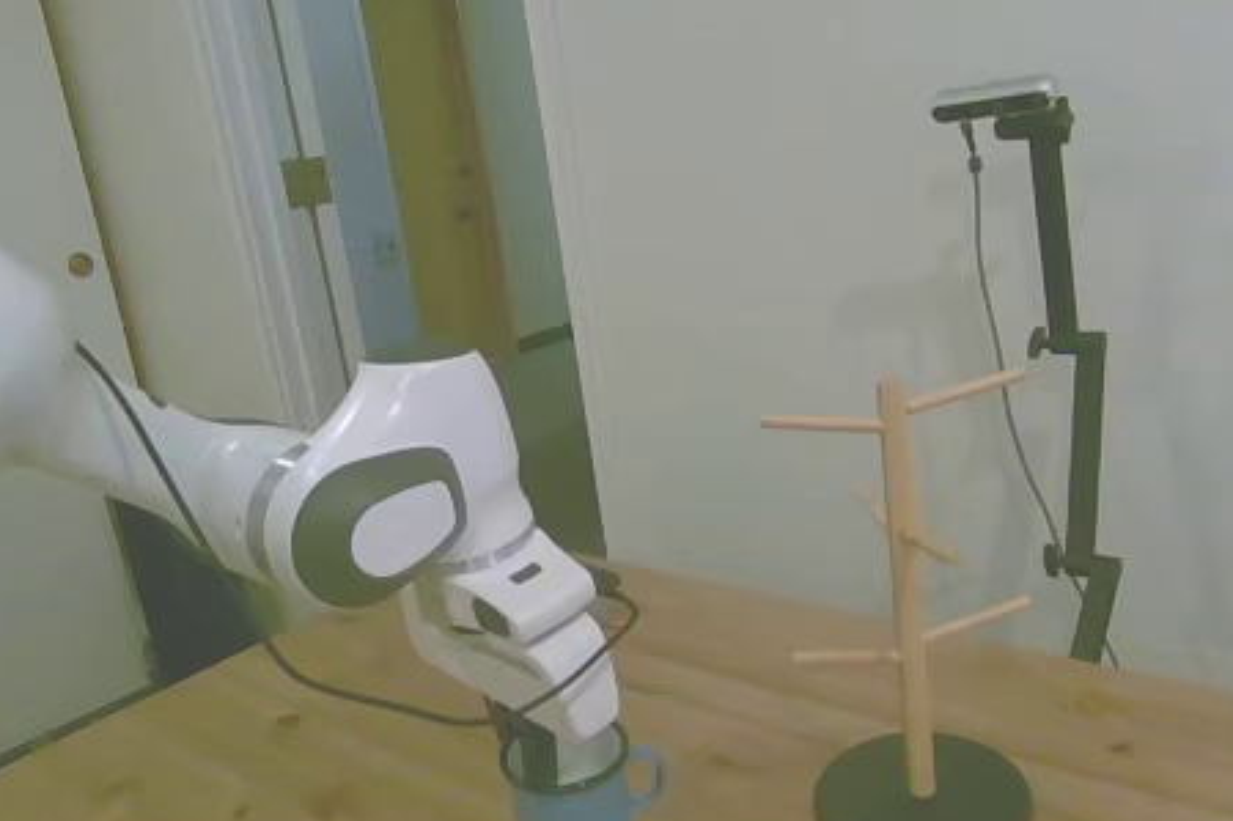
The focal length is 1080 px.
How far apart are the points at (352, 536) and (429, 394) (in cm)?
9.8
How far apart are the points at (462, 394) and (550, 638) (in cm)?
16.0
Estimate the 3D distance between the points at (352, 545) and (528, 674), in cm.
16.6
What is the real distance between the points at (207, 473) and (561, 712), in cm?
26.0
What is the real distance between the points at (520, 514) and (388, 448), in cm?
11.1
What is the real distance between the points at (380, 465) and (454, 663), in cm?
22.3
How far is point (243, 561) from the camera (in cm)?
63.1
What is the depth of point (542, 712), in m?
0.700
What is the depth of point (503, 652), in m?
0.713
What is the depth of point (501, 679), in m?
0.726
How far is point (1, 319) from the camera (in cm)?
44.6
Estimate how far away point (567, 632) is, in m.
0.672
